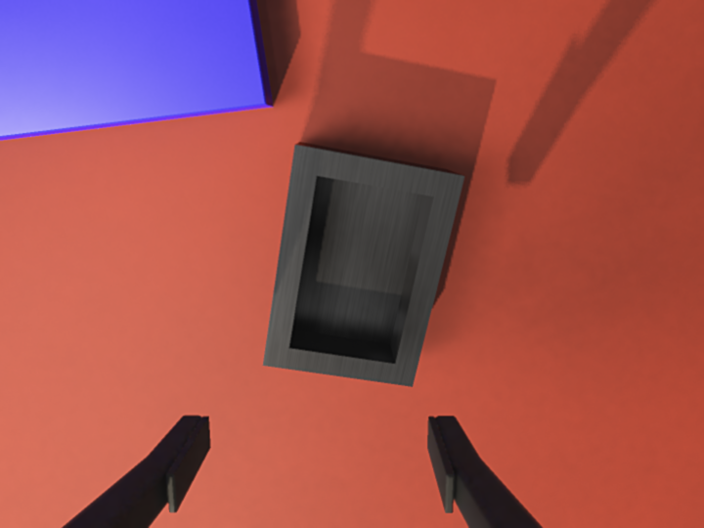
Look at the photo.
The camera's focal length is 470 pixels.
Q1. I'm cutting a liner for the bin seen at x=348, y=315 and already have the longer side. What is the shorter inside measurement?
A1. 3.9cm

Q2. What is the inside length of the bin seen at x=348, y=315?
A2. 6.2cm

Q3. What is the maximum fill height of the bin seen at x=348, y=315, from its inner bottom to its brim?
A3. 1.6cm

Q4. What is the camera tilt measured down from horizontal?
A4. 73°

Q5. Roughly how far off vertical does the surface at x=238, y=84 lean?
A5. 90°

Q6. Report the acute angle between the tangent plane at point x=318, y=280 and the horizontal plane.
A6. 0°

